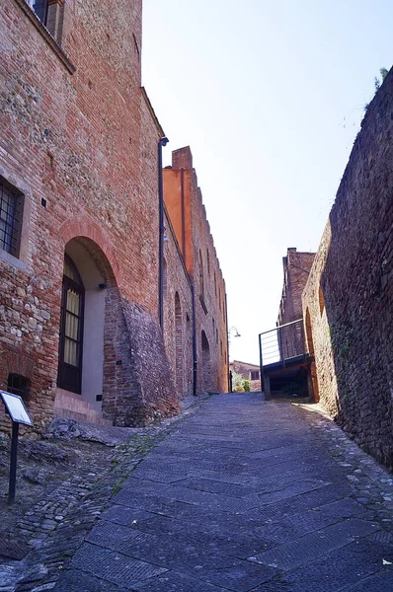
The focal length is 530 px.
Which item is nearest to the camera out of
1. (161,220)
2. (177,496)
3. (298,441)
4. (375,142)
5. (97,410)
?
(177,496)

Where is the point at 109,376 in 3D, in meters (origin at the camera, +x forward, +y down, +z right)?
(9.19, 1.40, -1.52)

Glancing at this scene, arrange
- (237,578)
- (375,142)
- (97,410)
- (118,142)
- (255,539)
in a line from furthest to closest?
(118,142) > (97,410) > (375,142) > (255,539) > (237,578)

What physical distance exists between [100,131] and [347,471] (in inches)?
292

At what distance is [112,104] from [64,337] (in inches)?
197

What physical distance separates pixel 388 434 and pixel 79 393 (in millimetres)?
5392

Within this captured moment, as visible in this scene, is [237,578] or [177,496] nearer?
[237,578]

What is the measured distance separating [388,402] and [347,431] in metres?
2.41

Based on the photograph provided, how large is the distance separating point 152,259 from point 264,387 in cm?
449

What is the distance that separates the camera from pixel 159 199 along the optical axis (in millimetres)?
13133

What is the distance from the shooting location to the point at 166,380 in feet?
34.9

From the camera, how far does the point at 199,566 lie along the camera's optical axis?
135 inches

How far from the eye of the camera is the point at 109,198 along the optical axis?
9.89m

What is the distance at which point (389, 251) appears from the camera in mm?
5371

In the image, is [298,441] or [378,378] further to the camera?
[298,441]

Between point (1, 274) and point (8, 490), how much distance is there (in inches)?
107

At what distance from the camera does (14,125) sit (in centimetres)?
719

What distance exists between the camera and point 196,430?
27.4 feet

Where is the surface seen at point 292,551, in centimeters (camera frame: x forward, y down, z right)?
(364, 177, 67)

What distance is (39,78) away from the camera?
802 cm

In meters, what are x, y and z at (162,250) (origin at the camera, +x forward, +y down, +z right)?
(12.66, -1.10, -0.82)

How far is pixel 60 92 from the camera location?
341 inches

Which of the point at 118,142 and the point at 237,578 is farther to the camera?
the point at 118,142
